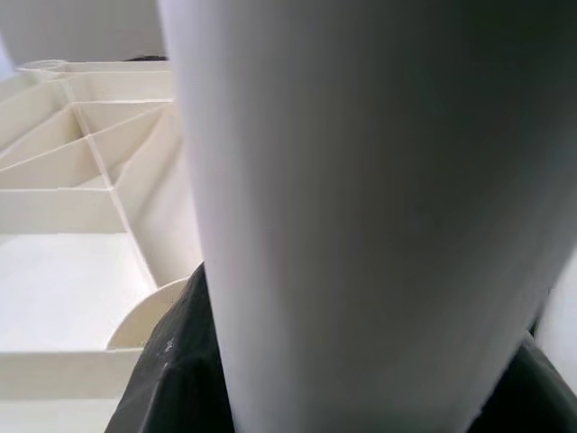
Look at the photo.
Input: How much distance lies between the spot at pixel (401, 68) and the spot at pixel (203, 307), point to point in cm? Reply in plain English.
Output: Roughly 4.9 cm in a straight line.
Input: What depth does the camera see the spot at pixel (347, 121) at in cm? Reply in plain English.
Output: About 4.2 cm.
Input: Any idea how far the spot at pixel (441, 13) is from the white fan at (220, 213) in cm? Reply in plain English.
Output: I can't spot any white fan.
